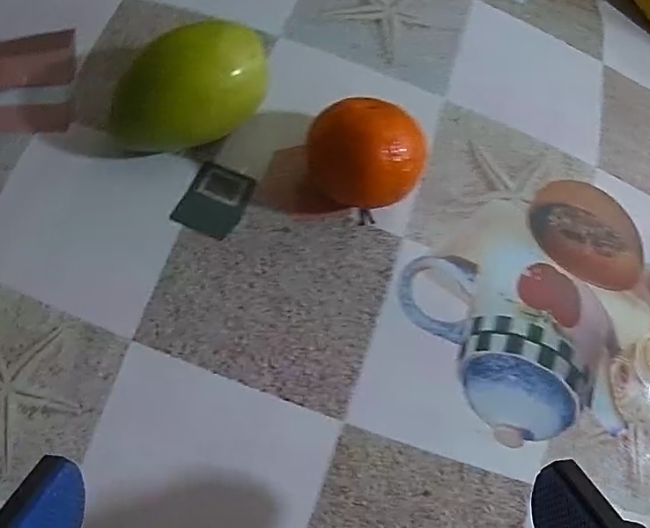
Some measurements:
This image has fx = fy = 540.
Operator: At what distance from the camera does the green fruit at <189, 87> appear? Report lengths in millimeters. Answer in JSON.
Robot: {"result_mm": 148}
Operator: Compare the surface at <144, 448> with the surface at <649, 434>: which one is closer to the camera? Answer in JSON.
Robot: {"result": "surface at <144, 448>"}
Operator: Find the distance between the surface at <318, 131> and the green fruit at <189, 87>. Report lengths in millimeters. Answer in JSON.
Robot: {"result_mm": 40}
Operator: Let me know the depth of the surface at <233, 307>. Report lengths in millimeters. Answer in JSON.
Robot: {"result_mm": 159}
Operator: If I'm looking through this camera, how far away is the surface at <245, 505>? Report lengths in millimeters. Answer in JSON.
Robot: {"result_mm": 140}
